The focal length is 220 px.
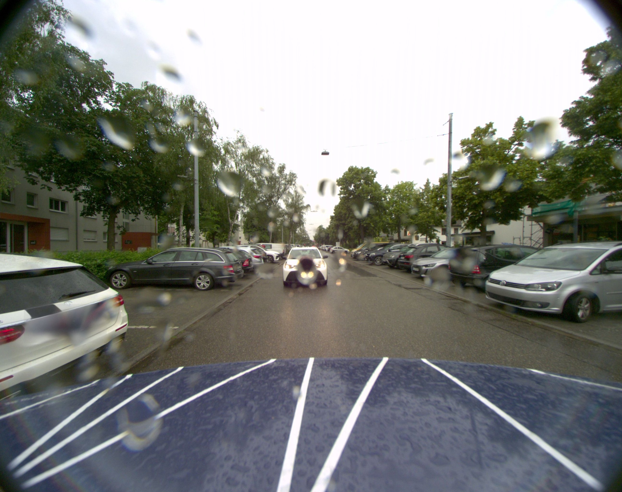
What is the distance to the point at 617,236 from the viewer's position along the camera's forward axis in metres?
14.8

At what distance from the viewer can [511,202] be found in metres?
17.6

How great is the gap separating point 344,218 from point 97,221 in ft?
101

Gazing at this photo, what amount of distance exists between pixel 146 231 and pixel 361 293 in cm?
3714

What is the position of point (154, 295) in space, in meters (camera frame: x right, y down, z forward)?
(-5.20, 1.54, 7.22)

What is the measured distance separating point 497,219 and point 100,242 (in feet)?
135

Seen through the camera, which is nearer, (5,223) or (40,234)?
(5,223)

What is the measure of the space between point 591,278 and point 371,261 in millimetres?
12838

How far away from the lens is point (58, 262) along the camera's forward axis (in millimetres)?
6528

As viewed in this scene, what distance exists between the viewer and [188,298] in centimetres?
696

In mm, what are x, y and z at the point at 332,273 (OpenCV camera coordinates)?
(1227, 1474, 13181)

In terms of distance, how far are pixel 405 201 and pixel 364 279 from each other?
89.3 ft

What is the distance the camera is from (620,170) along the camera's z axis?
32.6 feet

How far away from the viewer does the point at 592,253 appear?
490 centimetres

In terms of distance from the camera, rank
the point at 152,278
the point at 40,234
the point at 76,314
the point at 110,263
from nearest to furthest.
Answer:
1. the point at 76,314
2. the point at 152,278
3. the point at 110,263
4. the point at 40,234

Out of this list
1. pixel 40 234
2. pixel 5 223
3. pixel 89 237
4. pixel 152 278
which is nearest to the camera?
pixel 152 278

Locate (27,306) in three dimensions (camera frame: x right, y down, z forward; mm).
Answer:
(-2802, 569, 2149)

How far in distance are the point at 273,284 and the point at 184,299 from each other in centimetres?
366

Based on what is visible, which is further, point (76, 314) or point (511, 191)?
point (511, 191)

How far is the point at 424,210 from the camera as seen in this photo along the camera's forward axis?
27156 millimetres

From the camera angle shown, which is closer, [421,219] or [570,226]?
[570,226]

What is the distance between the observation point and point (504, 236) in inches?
1063

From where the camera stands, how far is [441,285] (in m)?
9.24
